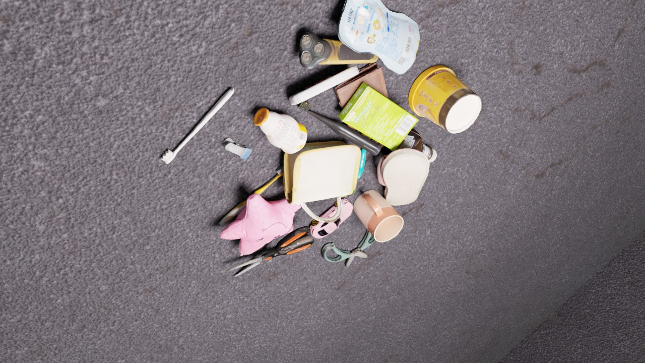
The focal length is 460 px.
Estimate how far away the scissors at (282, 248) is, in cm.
106.8
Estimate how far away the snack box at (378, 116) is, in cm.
93.6
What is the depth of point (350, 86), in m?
0.918
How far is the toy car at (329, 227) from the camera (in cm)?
111.3
